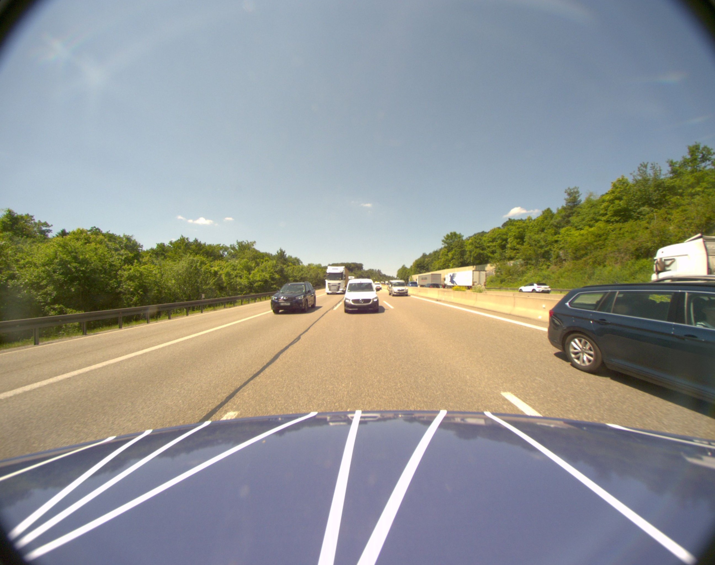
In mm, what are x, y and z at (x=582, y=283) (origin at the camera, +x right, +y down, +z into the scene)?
(32194, -275, 36153)

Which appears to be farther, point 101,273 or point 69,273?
point 101,273

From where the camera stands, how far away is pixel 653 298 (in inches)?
133

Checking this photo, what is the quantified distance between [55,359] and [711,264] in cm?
2626

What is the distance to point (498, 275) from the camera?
59.9m

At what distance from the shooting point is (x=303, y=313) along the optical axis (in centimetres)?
1365

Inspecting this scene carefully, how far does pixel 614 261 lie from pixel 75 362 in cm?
5373

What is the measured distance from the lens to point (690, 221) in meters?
28.3

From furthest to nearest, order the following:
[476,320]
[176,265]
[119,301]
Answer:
[176,265], [119,301], [476,320]

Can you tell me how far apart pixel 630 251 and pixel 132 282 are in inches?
2139

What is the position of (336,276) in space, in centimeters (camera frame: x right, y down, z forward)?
(-329, -133, 3694)

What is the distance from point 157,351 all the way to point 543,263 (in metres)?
60.6

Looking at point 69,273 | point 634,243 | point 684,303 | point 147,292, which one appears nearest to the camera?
point 684,303

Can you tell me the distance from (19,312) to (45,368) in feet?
31.8

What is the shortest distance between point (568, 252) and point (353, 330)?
49.2 meters

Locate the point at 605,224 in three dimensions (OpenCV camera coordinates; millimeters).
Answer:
(37087, -9180, 37825)

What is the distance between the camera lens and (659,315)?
10.2 feet

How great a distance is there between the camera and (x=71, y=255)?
13752 millimetres

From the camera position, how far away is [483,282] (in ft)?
151

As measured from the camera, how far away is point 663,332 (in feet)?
10.2

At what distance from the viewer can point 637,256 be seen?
1284 inches

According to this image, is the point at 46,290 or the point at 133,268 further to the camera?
the point at 133,268

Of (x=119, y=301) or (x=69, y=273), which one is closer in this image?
(x=69, y=273)
